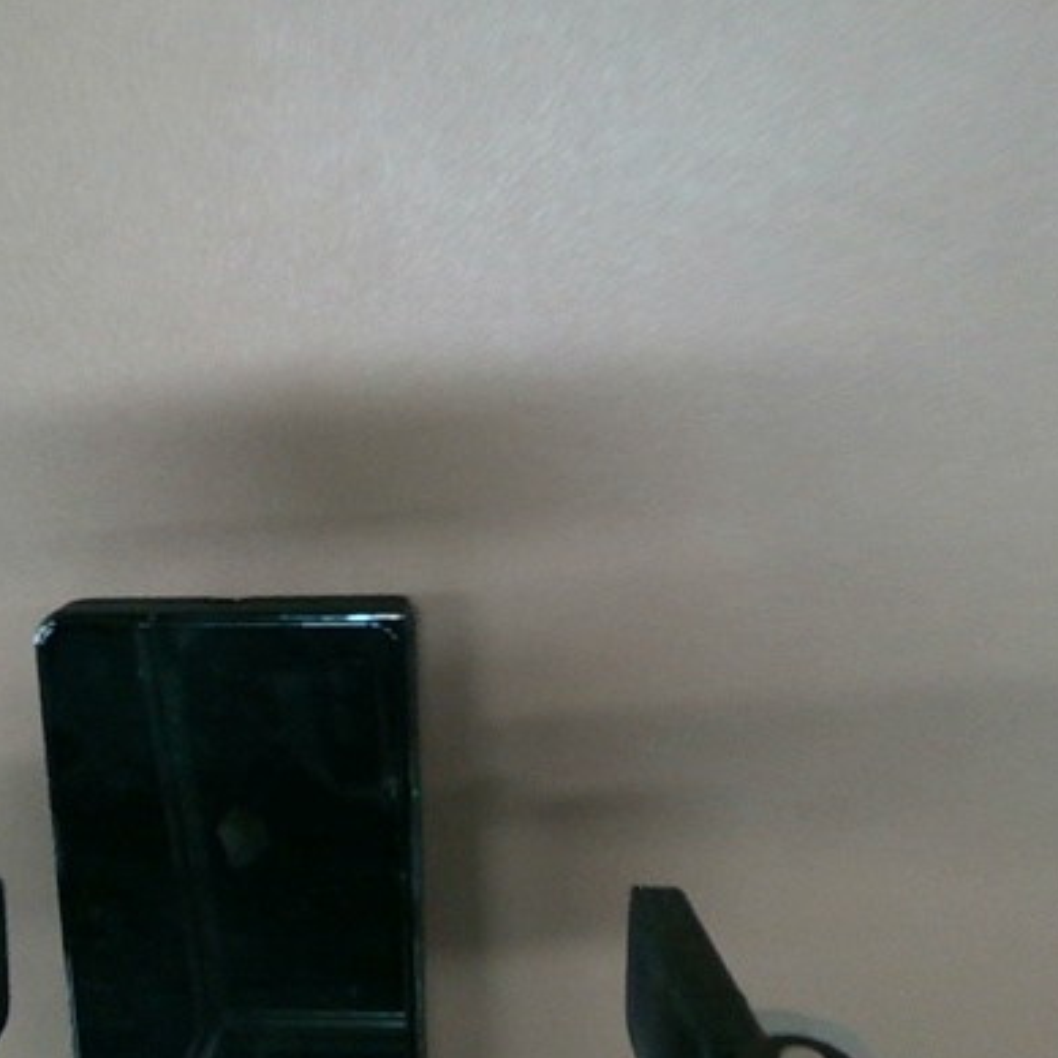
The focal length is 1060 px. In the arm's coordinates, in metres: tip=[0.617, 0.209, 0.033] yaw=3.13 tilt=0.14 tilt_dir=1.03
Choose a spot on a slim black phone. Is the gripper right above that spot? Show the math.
Slim black phone: pixel (229, 741)
Where the gripper would land: (341, 816)
Offset right in the picture ≈ -0.020 m
Offset up in the picture ≈ 0.015 m
Picture right, in the arm's axes = (cos(yaw), sin(yaw)) = (cos(3.13), sin(3.13)) = (-1.000, 0.012)
Picture up, in the arm's axes = (-sin(yaw), cos(yaw)) = (-0.012, -1.000)
Move = offset right · picture right + offset up · picture up = -0.020 · (-1.000, 0.012) + 0.015 · (-0.012, -1.000) = (0.020, -0.015) m
Goal = tip + move = (0.617, 0.209) + (0.020, -0.015) = (0.637, 0.194) m
Distance to move = √(0.020² + (-0.015)²) = 0.025 m
Lined up (within 0.02 m)? 0.025 ≥ 0.02, so no
